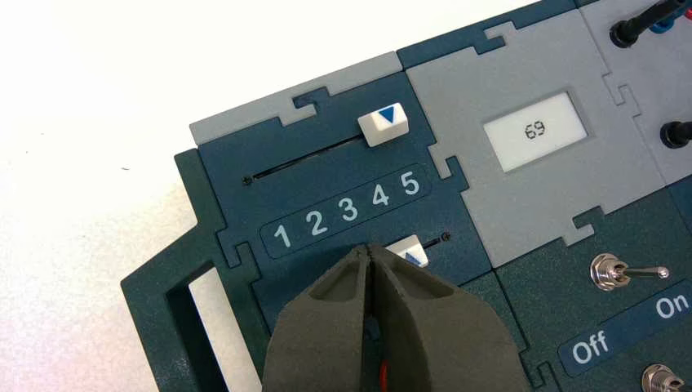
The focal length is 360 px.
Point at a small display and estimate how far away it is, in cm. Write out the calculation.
Pixel: (541, 128)
Edge pixels: (525, 108), (546, 155)
Span in pixels = sqrt((546 - 525)**2 + (155 - 108)**2) = 51 px
True span ~ 2.5 cm
Depth = focal length * true span / span in pixels = 360 * 2.5 / 51 = 17.6 cm
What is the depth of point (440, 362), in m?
0.070
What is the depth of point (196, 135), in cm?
15.0
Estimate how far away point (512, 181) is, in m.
0.163
